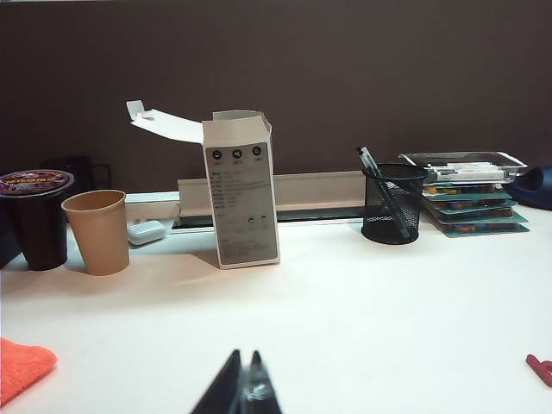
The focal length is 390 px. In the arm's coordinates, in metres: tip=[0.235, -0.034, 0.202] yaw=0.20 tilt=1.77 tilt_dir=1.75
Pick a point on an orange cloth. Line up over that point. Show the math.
Orange cloth: at (21, 366)
Where the gripper would land: below the image
Error right in the image ≈ -0.223 m
Error up in the image ≈ 0.196 m
Image right, in the arm's axes = (cos(yaw), sin(yaw)) = (cos(0.20), sin(0.20)) = (0.980, 0.199)
Image up, in the arm's axes = (-sin(yaw), cos(yaw)) = (-0.199, 0.980)
Move = error right × image right + error up × image up = -0.223 × (0.980, 0.199) + 0.196 × (-0.199, 0.980) = (-0.258, 0.148) m
Goal = tip + move = (0.235, -0.034) + (-0.258, 0.148) = (-0.023, 0.114) m
Length of the move = √((-0.258)² + 0.148²) = 0.297 m
Already lined up (within 0.02 m)? 0.297 ≥ 0.02, so no
